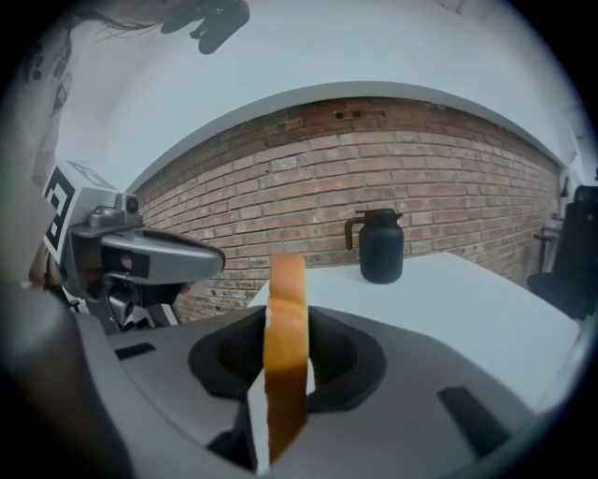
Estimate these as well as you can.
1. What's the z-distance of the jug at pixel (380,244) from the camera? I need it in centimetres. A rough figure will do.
Approx. 35 centimetres.
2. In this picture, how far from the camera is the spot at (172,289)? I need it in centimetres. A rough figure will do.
Approx. 12 centimetres.
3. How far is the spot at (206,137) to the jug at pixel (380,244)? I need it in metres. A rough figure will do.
Approx. 0.82 metres.
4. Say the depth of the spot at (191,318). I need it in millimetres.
Approx. 873 millimetres.
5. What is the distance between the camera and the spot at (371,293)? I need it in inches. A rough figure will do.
Approx. 14 inches.
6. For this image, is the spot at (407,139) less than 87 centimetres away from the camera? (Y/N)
Y.
